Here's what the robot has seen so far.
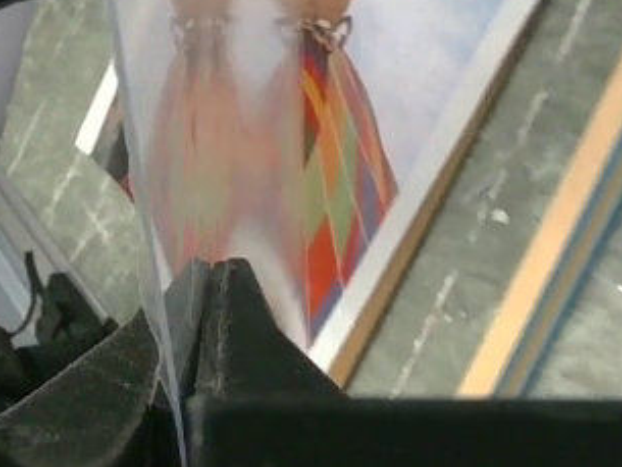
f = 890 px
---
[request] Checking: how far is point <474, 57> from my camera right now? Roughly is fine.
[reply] ~44 cm
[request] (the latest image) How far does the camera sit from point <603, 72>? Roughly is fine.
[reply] ~39 cm
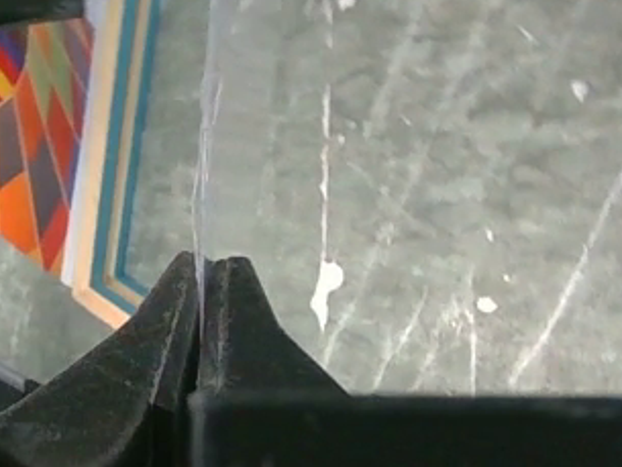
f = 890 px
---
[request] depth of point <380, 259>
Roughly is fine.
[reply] ~40 cm
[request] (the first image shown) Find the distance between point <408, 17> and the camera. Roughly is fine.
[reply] ~47 cm
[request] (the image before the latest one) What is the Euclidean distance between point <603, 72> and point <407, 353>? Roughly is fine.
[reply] ~18 cm
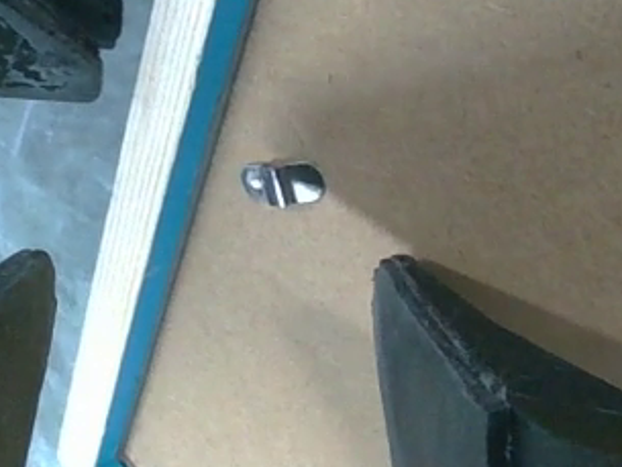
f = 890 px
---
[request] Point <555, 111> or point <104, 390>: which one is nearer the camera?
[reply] point <555, 111>
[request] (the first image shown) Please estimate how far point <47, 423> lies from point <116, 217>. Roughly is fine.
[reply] ~62 cm
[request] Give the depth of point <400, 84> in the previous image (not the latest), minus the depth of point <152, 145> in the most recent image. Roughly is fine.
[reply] 20 cm
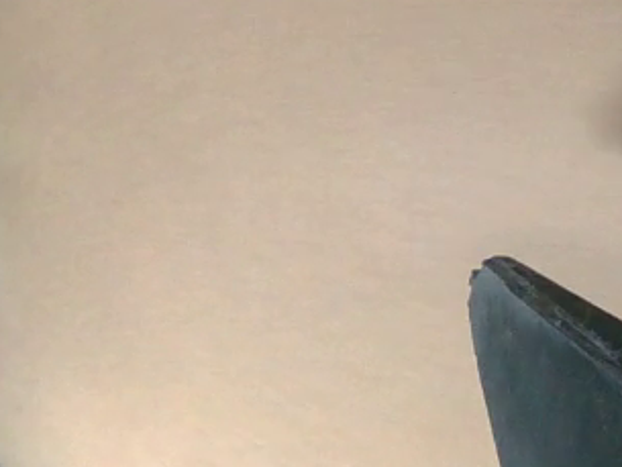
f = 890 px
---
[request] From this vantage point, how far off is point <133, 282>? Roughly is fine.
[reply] ~28 cm
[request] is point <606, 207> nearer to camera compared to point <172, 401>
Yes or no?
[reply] yes
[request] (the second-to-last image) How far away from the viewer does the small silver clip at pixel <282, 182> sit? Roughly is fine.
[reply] ~17 cm
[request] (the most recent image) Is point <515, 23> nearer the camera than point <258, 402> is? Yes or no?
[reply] yes
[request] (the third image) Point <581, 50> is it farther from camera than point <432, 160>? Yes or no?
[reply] no
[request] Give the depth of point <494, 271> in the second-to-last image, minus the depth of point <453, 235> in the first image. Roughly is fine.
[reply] -30 cm
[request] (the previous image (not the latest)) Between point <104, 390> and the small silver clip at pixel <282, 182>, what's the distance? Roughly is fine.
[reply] ~9 cm
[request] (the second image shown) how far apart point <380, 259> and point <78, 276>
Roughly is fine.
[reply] ~22 cm
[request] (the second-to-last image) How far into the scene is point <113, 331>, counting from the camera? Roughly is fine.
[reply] ~21 cm
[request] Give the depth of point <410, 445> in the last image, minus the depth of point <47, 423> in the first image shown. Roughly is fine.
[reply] 16 cm
